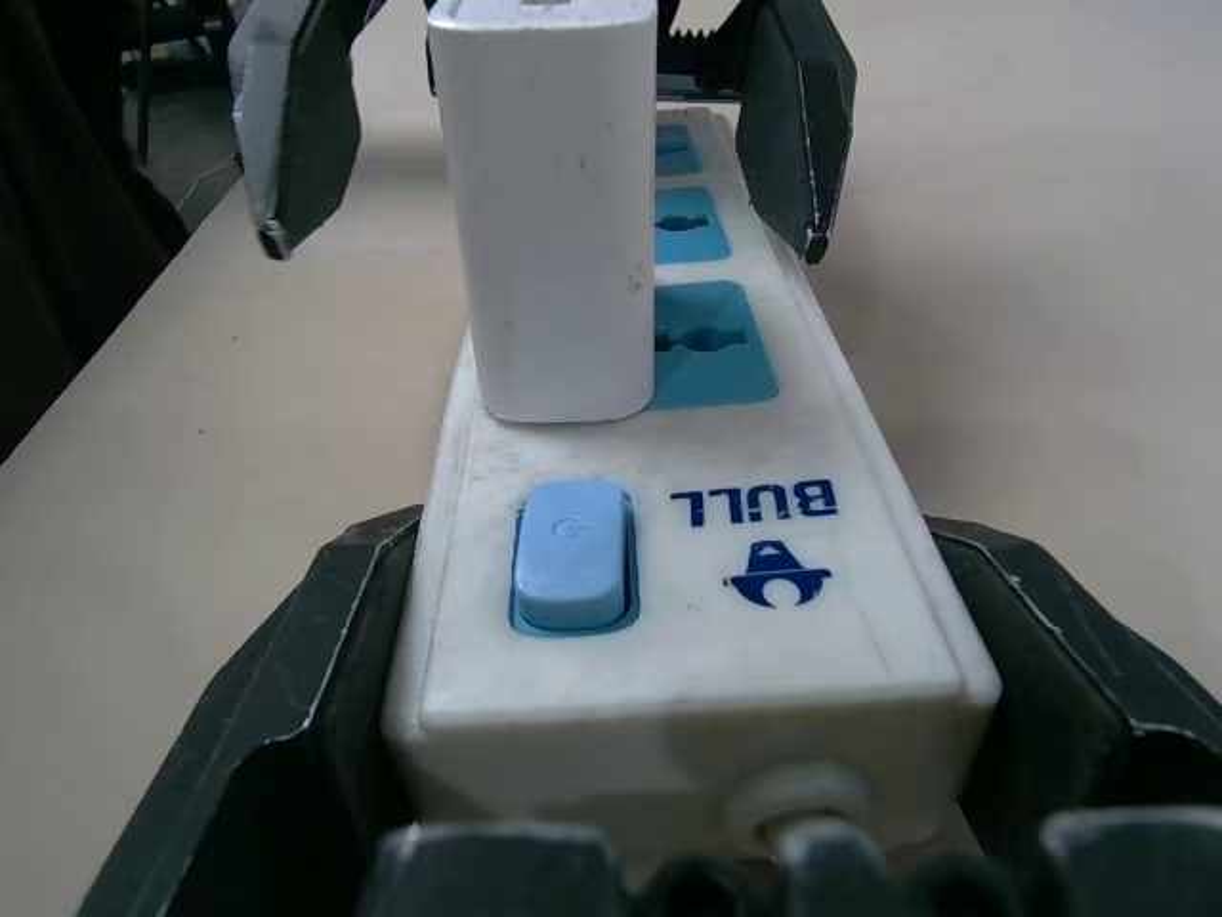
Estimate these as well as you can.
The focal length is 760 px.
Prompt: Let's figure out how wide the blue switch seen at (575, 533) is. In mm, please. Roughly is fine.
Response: 11 millimetres

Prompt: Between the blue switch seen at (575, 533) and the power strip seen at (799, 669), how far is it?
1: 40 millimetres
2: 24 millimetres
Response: 2: 24 millimetres

